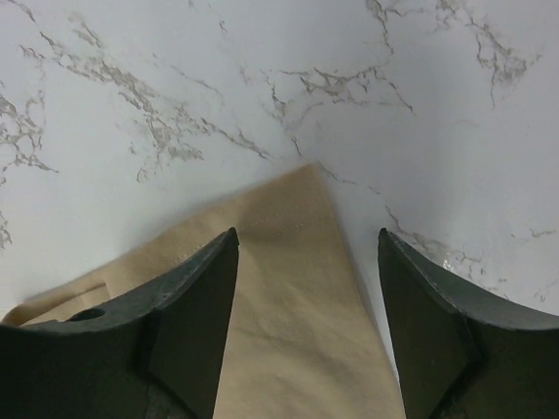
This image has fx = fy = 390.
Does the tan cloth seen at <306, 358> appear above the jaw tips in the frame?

no

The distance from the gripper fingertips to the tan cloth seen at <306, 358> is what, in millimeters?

58 mm

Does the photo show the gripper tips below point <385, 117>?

yes

